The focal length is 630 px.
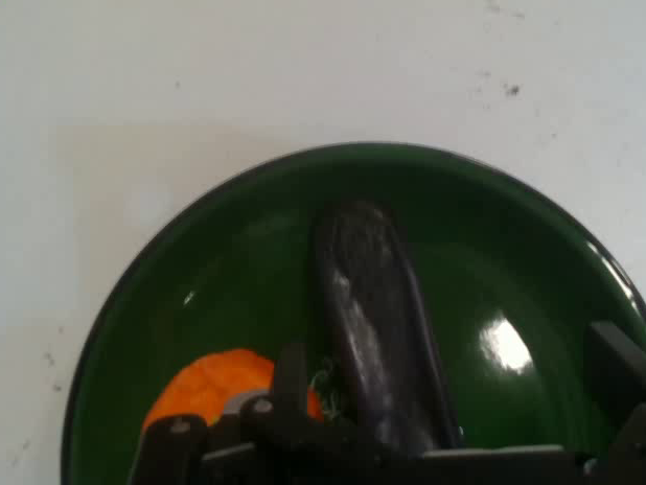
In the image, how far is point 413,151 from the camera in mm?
255

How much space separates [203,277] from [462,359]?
0.113m

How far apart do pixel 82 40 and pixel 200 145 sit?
9.5cm

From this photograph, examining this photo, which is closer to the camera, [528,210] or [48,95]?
[528,210]

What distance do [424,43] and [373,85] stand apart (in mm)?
33

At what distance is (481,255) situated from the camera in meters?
0.264

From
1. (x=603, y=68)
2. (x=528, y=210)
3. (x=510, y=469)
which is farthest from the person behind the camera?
(x=603, y=68)

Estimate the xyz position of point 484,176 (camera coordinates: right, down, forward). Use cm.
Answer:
(6.4, -2.6, 25.0)

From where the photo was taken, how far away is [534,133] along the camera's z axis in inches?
11.28

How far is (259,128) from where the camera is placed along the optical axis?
0.304 metres

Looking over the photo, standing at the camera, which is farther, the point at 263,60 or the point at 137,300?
the point at 263,60

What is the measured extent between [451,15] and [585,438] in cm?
20.3

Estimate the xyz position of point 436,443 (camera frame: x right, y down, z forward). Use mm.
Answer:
(40, 70, 222)

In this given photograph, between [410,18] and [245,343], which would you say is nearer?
[245,343]

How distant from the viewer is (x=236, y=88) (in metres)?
0.313

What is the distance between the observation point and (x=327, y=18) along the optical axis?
321mm

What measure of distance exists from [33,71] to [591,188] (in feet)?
0.918

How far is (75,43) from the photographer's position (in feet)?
1.099

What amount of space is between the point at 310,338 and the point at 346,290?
0.033m

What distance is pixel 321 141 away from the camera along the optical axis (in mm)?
297

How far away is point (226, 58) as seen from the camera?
320 millimetres

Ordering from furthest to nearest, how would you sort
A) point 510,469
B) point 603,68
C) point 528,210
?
point 603,68
point 528,210
point 510,469

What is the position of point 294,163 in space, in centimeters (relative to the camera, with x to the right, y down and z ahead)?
(-1.2, -3.2, 25.7)
